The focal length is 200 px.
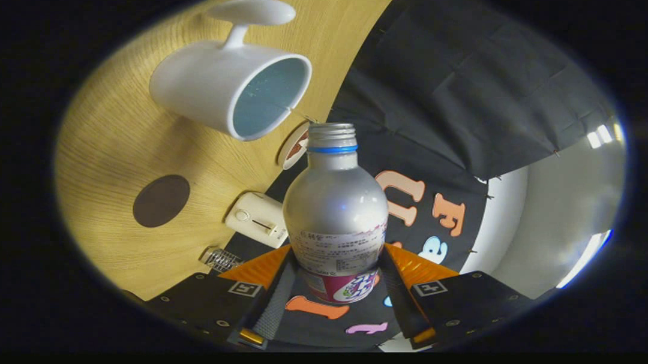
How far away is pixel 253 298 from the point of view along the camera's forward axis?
6.7cm

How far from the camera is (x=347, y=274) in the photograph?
0.109 meters

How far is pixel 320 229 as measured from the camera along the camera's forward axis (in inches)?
3.84

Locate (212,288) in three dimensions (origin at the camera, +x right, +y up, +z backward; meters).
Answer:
(-0.054, -0.059, -0.069)

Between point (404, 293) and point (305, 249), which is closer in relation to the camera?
point (404, 293)

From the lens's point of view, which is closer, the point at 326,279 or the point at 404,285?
the point at 404,285

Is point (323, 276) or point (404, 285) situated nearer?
point (404, 285)

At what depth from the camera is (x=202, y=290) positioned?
66 millimetres

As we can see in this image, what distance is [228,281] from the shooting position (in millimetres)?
78

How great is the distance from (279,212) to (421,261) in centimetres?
38.0

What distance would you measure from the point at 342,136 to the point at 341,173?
0.072ft

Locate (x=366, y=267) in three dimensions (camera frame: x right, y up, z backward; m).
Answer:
(0.026, -0.062, -0.112)

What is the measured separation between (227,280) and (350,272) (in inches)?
2.83

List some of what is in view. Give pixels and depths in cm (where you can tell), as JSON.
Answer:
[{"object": "silver bottle", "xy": [335, 211], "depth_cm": 9.5}, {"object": "round disc", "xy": [295, 146]}, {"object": "round dark brown coaster", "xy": [161, 199]}, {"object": "wooden table", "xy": [118, 133]}, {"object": "white cup", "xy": [231, 94]}]

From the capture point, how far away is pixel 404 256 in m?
0.110

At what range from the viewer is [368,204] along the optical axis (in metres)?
0.099

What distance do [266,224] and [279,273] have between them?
348 millimetres

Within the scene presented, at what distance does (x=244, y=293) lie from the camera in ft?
0.230
